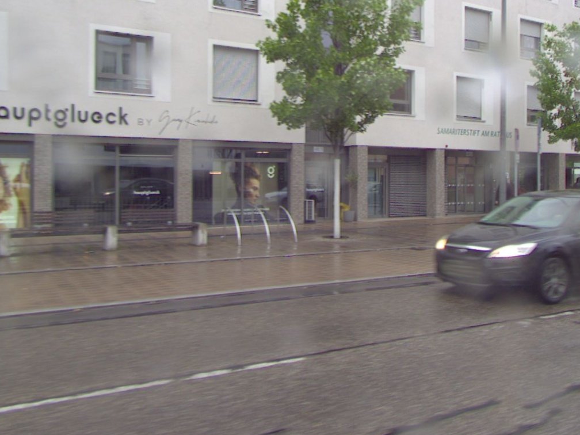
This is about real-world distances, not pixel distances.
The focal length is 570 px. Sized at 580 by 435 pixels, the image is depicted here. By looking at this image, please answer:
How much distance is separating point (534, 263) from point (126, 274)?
9499mm

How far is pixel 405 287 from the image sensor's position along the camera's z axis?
2358 cm

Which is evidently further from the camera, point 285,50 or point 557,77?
point 557,77

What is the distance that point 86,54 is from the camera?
1676cm

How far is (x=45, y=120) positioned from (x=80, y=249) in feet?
18.0

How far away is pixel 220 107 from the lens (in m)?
19.0

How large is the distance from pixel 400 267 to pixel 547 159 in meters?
21.5

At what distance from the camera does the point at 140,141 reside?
704 inches

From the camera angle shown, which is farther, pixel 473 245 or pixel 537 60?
pixel 537 60

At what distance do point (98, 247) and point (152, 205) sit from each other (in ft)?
5.47

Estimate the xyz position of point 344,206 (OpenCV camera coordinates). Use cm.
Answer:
(212, -40, 2181)

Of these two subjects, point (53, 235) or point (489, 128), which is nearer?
point (53, 235)

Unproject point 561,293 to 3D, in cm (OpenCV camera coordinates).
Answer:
(373, 100, 778)

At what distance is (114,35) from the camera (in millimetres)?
17496

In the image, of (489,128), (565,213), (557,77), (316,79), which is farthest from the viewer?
(557,77)

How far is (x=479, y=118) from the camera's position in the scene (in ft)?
82.2

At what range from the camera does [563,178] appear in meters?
31.8

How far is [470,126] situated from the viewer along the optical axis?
81.6 ft

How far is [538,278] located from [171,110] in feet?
43.8

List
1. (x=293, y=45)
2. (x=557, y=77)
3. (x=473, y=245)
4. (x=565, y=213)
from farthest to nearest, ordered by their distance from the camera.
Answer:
(x=557, y=77) > (x=293, y=45) > (x=565, y=213) > (x=473, y=245)

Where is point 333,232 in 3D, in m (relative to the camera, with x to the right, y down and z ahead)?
(1.28, 0.40, 16.55)

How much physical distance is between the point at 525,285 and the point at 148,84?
13.6 m

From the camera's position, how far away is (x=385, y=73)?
573 inches
